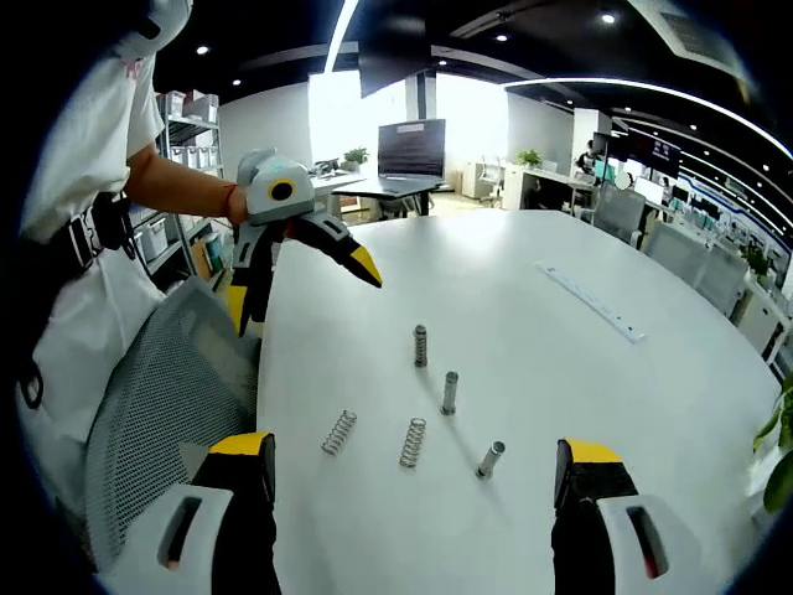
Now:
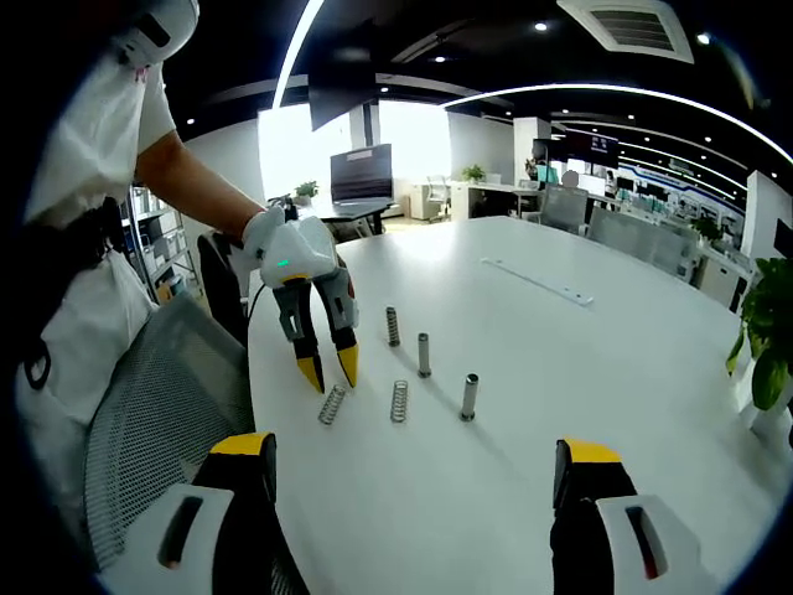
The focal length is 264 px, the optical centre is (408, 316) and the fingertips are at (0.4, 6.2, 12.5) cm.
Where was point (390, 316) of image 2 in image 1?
[420, 337]
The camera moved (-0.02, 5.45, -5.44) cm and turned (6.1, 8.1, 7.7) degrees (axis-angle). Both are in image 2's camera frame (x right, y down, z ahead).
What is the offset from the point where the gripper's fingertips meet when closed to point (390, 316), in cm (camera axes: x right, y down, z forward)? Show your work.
Match in image 1: (420, 337)
Lens distortion: small
Without the rotation = (420, 337) rotated by (-6.1, -8.1, -7.7) degrees = (387, 366)
Shift in y = 366 - 316 = 50 px
Pixels from centre = 366 - 316 = 50 px
Depth = (focal length × move down - pixels from centre × move ahead) / shift = (264 × 5.45 - 50 × (-5.44)) / 50 = (1438.8 - (-272)) / 50 = 1710.8 / 50 = 34.2 cm
Right of the camera = (x - centre x) × depth / focal length = (390 - 408) × 34.2 / 264 = -2.3 cm
Down from the camera = (y - centre y) × depth / focal length = (316 - 316) × 34.2 / 264 = 0.0 cm
From the fingertips = (right, down, depth) - fingertips = (-2.3, 0.0, 34.2) - (0.4, 6.2, 12.5) = (-2.7, -6.2, 21.7) cm
Between the fingers? no
